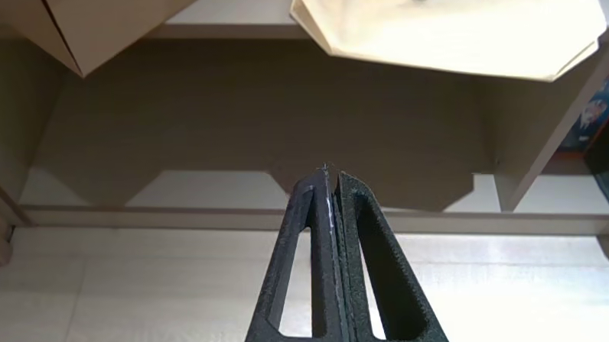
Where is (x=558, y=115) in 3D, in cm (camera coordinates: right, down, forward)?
(31.4, -6.8, 63.4)

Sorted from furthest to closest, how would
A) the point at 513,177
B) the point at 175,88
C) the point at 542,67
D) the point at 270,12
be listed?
the point at 175,88 > the point at 513,177 > the point at 270,12 > the point at 542,67

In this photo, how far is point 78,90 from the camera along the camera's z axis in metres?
0.94

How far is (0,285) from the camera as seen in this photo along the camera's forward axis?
2.628ft

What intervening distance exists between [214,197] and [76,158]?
0.852 ft

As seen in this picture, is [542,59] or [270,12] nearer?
[542,59]

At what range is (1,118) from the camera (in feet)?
2.53

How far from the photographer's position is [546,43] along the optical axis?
1.602 ft

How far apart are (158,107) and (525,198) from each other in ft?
2.15

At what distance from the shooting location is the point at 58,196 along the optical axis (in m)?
0.81

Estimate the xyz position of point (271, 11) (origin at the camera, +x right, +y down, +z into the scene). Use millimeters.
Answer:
(-34, -164, 527)

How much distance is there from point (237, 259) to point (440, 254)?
13.46 inches

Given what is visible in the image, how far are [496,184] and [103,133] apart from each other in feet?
2.24

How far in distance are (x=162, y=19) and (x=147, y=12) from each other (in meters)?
0.02

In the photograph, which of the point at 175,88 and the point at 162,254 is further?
the point at 175,88

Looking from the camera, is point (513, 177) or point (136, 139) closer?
point (513, 177)

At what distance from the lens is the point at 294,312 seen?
0.78 meters

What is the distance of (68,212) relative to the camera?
2.673 ft

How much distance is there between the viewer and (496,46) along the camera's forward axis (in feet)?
1.62

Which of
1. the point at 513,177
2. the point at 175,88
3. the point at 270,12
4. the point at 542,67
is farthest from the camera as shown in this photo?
the point at 175,88

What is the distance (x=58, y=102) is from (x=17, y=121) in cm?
12.3

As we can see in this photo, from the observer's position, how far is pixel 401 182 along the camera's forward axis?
2.724 feet

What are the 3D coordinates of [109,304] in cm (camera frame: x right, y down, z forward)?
(-31.8, 21.6, 78.4)
